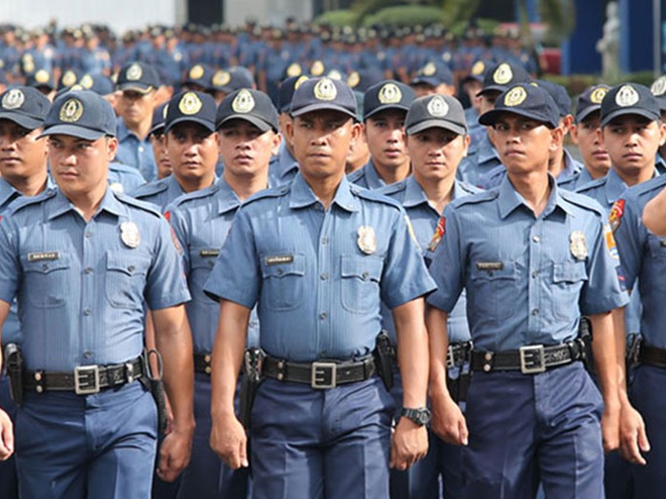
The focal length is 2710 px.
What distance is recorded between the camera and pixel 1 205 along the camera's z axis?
1194cm

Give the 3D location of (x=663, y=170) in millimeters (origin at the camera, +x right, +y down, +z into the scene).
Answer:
(1617, -384, 13267)

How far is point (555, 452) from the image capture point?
34.5 feet

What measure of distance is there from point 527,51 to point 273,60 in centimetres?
570

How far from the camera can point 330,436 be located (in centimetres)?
1000

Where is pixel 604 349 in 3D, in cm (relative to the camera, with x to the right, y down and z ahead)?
(107, 39, 1069)

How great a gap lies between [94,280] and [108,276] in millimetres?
56

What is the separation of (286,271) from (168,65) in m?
42.8

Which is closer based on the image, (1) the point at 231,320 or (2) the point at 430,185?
(1) the point at 231,320

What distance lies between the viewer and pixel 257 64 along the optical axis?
57.2 m

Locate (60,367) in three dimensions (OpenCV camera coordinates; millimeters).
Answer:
(-1009, 436, 10038)

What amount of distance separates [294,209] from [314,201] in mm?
82

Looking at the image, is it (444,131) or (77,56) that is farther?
(77,56)

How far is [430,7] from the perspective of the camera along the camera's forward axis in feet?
258

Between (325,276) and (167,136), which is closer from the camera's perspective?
(325,276)

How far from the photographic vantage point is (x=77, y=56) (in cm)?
5586

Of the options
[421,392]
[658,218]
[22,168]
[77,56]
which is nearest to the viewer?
[658,218]

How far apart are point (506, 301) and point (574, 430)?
575 mm

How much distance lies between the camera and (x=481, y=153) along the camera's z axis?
17.1 meters

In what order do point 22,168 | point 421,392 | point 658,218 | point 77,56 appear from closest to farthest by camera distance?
point 658,218 < point 421,392 < point 22,168 < point 77,56

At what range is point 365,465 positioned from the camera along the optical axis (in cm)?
998

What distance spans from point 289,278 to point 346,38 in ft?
164

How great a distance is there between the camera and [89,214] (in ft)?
33.8
